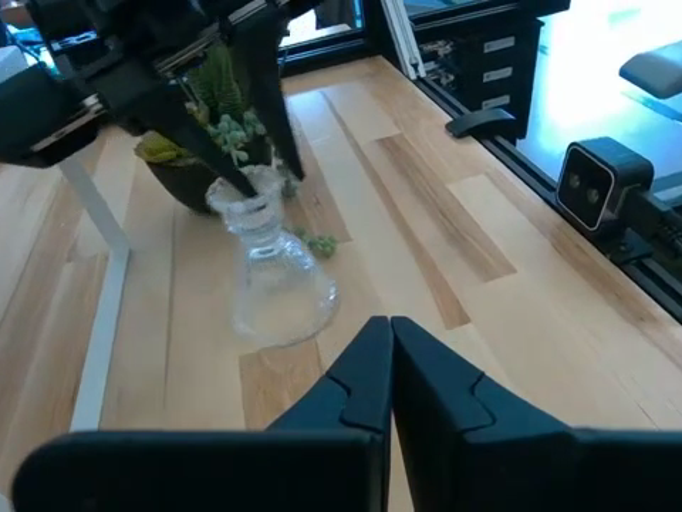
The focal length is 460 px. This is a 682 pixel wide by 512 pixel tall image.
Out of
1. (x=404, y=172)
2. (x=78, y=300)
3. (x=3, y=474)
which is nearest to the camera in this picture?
(x=3, y=474)

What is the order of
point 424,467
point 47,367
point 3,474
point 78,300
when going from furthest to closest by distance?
point 78,300 > point 47,367 > point 3,474 > point 424,467

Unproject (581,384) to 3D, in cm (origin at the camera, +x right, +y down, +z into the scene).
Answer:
(12.1, 6.4, 22.6)

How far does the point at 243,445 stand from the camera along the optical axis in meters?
0.04

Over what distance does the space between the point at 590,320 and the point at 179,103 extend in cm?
25.0

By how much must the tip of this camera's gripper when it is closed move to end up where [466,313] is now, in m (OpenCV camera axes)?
(0.063, 0.014, 0.163)

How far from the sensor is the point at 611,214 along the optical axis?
0.28 meters

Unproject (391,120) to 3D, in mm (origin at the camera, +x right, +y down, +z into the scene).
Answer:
(53, -142, 483)

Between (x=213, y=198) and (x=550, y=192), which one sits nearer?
(x=213, y=198)

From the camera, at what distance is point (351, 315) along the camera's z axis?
11.31 inches

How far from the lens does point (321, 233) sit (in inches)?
13.89

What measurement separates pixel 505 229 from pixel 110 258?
0.30 metres

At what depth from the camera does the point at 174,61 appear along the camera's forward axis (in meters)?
0.22

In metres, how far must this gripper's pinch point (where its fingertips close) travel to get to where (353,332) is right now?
0.17

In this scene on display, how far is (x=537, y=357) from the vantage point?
0.24 metres

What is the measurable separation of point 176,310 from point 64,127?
0.14 m

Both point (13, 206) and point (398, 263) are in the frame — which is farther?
point (13, 206)

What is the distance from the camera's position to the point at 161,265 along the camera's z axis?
359mm

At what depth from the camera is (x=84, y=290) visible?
34.9cm

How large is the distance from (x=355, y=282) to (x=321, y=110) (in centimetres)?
29.0

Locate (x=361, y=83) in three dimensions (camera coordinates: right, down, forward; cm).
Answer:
(2.6, -21.5, 57.6)

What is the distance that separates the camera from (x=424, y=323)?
0.27 metres

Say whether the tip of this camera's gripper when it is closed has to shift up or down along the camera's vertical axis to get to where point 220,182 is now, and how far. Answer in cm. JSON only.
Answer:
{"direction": "up", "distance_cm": 6.3}

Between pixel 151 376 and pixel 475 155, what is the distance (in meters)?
0.31

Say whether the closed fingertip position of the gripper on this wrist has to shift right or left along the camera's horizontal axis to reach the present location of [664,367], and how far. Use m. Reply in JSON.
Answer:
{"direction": "right", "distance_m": 0.150}

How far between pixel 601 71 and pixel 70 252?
2.81 metres
